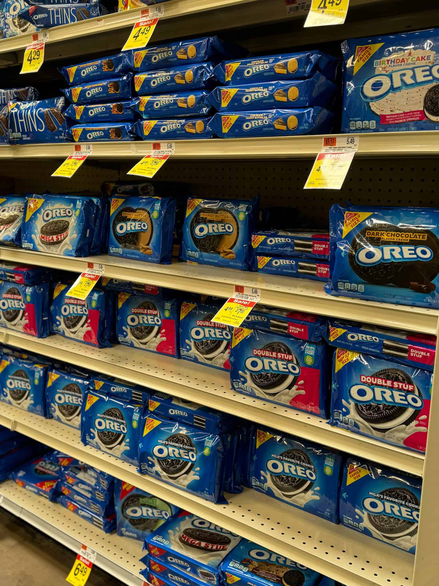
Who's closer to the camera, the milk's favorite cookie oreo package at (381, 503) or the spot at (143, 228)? the milk's favorite cookie oreo package at (381, 503)
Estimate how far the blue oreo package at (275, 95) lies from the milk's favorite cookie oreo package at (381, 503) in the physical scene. 0.80 metres
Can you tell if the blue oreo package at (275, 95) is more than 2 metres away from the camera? no
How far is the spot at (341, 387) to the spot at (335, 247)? 0.26 metres
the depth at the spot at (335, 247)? 1.24 metres
